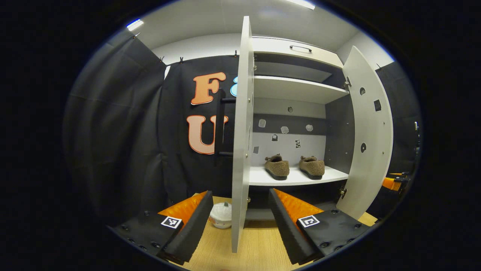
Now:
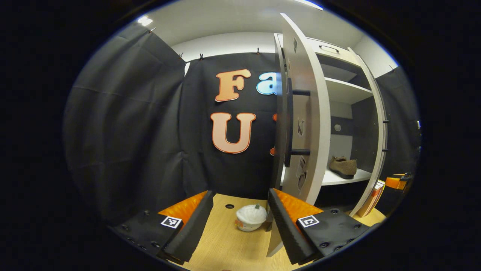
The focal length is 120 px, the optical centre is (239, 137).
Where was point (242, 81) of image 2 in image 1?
[217, 84]
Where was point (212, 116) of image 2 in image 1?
[188, 118]
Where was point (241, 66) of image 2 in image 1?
[217, 69]
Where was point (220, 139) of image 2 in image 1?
[196, 141]
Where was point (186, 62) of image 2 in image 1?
[167, 65]
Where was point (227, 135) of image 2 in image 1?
[201, 137]
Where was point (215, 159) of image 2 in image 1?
[192, 159]
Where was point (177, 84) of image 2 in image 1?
[156, 88]
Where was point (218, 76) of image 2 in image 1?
[195, 79]
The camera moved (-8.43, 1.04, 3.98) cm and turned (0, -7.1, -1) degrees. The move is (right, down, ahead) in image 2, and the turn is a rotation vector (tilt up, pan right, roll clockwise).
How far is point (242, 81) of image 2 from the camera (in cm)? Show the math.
In image 1: (217, 84)
Lens distortion: too large to triangulate
Depth by eye ~ 83.1 cm
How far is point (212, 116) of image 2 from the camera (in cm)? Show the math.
In image 1: (188, 118)
Lens distortion: small
With the camera's turn undone = (188, 118) rotated by (0, 7.1, 1) degrees = (205, 118)
Shift in x = 205 - 212 = -7 px, too small to triangulate
Depth by eye ~ 86.9 cm
